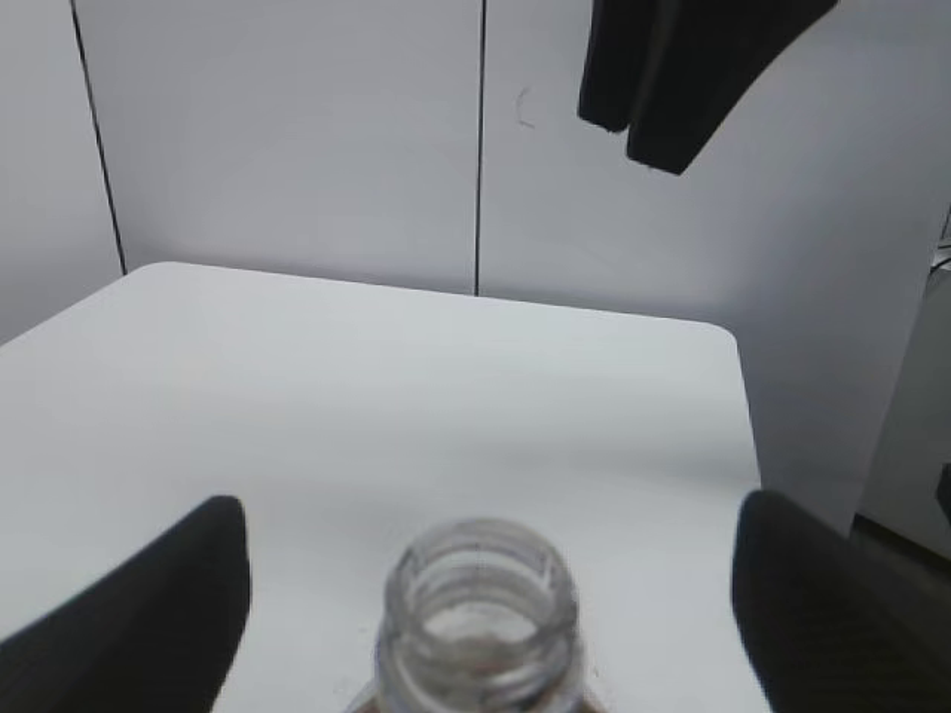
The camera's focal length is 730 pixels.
Going by the hand-eye camera, the hand must shift toward the bottle located at <480, 637> down.
The approach depth from the fingertips to the bottle located at <480, 637> is about 15 centimeters.
